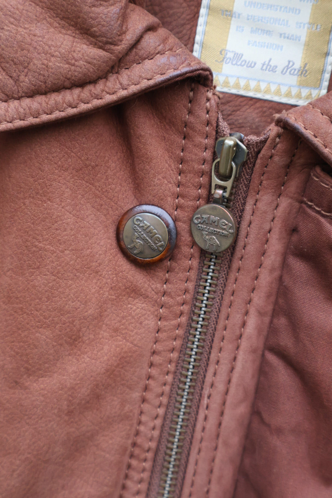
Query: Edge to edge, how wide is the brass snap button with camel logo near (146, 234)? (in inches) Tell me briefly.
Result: Somewhere near 0.9 in.
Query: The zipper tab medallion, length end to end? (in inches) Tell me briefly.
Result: Roughly 1.7 in.
